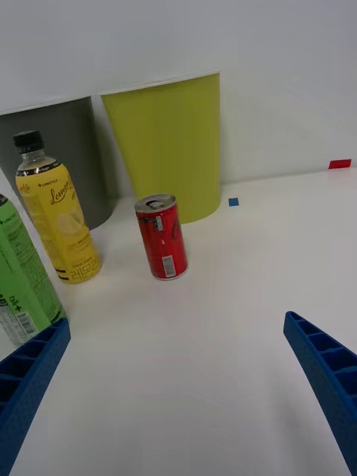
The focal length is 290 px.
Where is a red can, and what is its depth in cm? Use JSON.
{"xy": [161, 236], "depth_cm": 35.6}
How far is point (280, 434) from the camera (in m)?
0.213
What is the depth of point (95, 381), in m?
0.277
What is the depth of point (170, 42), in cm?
53.2
